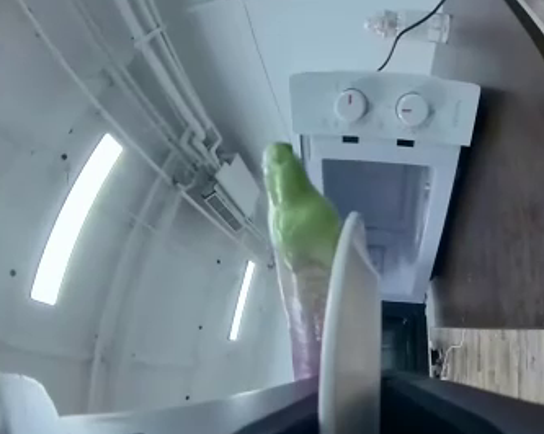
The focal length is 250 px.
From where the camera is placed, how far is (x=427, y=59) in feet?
5.090

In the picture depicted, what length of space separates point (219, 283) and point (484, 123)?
423.8cm

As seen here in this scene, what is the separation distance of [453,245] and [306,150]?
0.278 meters

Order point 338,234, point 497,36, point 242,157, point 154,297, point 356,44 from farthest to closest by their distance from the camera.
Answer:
point 242,157 > point 154,297 > point 356,44 > point 497,36 > point 338,234

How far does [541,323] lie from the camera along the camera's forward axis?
9.2 centimetres

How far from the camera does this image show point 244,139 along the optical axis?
133.46 inches

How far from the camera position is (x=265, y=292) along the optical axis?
4909 millimetres

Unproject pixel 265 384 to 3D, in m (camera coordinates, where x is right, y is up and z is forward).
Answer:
(-0.311, -2.950, 4.039)

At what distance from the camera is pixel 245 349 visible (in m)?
4.520

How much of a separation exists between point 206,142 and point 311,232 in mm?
3047

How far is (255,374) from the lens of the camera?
4420 mm

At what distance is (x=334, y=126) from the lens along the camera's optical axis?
31.1 centimetres

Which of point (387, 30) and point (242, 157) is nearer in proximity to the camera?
point (387, 30)

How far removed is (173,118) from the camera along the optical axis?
9.223 ft

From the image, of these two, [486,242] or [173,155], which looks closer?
[486,242]

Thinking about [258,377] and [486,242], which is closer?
[486,242]

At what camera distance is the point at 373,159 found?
13.21 inches

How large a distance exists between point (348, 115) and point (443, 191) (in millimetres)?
184

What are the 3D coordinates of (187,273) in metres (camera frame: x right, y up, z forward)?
(-1.196, -0.746, 3.554)

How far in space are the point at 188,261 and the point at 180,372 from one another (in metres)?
1.582

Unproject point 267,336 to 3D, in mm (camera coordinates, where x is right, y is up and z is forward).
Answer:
(-205, -2301, 4653)

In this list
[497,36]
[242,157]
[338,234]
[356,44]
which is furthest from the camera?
[242,157]

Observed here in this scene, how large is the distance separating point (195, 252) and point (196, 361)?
1653mm
